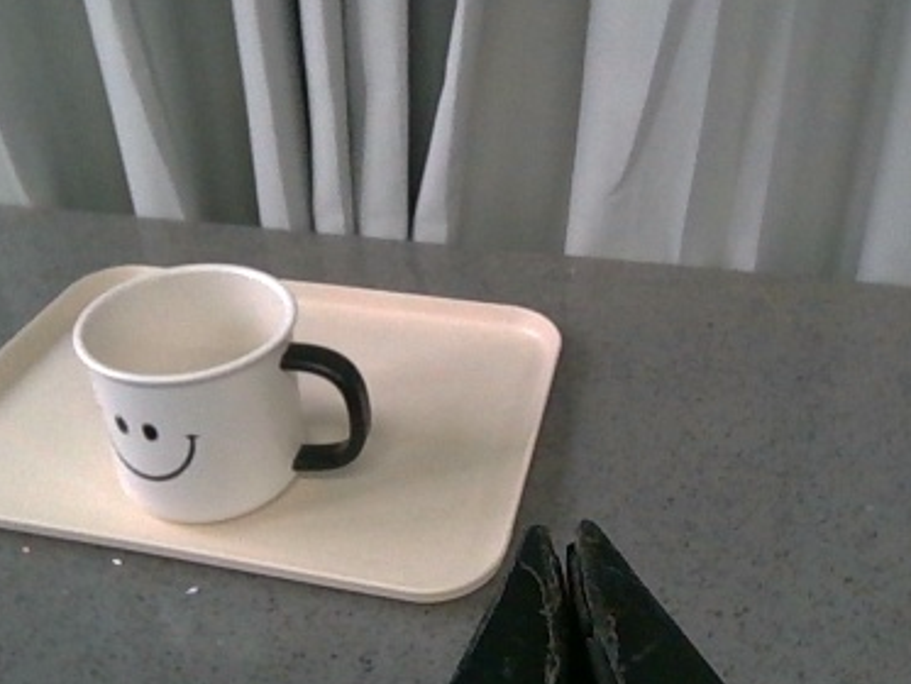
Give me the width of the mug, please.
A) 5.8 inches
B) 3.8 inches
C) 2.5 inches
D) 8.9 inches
B
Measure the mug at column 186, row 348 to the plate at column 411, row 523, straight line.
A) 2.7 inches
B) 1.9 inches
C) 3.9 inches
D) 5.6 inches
D
